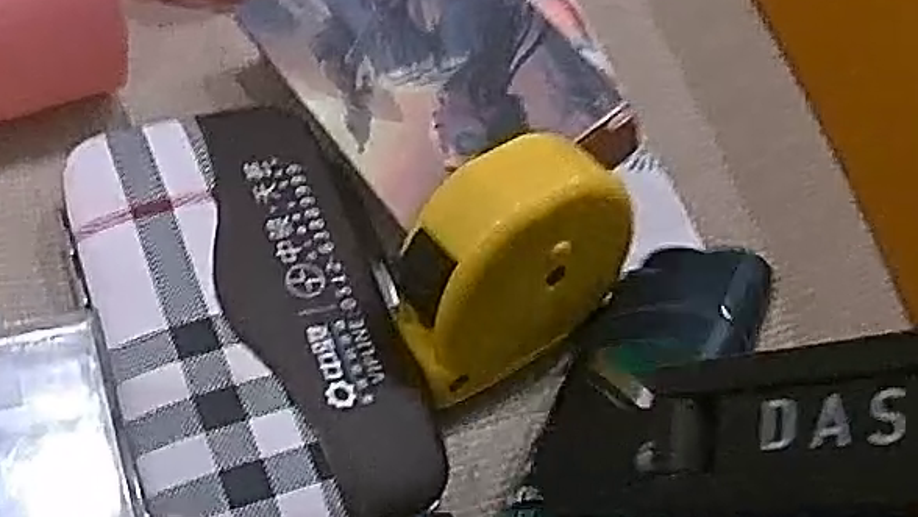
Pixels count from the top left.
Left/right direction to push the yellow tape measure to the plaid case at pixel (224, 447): left.
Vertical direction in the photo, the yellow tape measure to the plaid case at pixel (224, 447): down.
